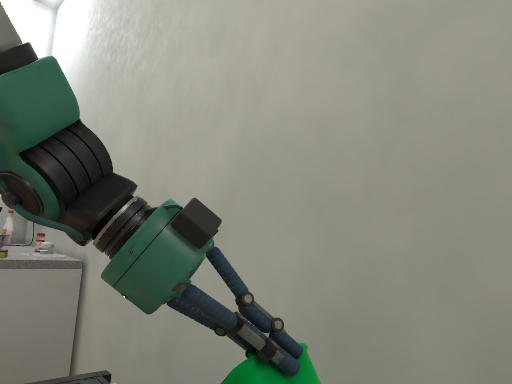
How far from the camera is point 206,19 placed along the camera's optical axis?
127.2 centimetres

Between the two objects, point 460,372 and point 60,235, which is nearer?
point 460,372

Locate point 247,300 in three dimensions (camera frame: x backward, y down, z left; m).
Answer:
(-0.398, 0.111, 0.009)

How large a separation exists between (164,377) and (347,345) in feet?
2.276

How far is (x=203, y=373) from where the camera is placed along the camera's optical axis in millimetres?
1037

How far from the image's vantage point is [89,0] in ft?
7.726

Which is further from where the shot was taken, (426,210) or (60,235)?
(60,235)

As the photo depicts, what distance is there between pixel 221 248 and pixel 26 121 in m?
0.773

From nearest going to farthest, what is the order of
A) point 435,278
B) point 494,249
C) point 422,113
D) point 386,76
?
point 494,249 → point 435,278 → point 422,113 → point 386,76

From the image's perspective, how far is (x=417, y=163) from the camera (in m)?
0.668

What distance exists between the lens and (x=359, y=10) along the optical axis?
80.6 centimetres

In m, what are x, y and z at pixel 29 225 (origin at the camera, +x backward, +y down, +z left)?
(-2.753, 0.237, 1.600)

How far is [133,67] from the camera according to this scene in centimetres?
168.9

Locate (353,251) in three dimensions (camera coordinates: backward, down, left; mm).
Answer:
(-740, 113, -185)

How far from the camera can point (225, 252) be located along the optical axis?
3.395 ft

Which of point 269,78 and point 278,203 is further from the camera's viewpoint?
point 269,78

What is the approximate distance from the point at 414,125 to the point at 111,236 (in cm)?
54.7

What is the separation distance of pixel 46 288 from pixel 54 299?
0.062 meters

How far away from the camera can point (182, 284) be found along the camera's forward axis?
0.345 meters

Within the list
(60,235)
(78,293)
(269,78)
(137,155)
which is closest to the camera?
(269,78)

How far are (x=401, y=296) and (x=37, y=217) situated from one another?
22.16 inches

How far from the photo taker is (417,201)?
2.164 ft

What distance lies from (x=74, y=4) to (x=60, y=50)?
13.08 inches
